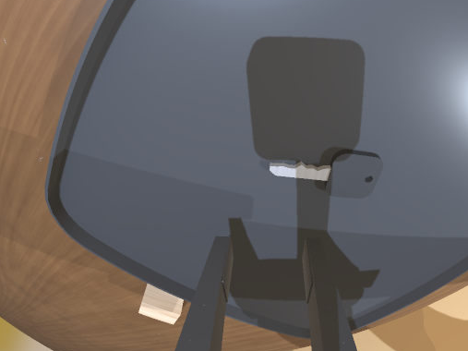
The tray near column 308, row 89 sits seven centimetres from the gripper's fingertips.
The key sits five centimetres from the gripper's fingertips.
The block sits twelve centimetres from the gripper's fingertips.
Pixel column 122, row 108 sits nine centimetres from the gripper's fingertips.
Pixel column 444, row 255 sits fifteen centimetres from the gripper's fingertips.
